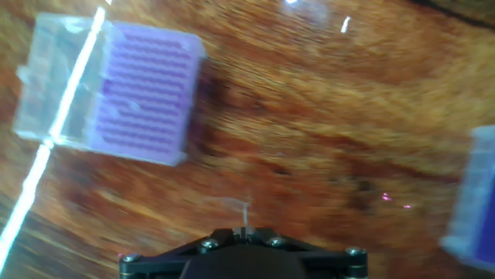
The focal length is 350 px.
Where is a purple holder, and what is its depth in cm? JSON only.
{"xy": [145, 100], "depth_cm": 32.2}
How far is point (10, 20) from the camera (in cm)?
37.6
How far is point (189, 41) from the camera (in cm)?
32.1
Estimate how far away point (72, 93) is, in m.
0.370
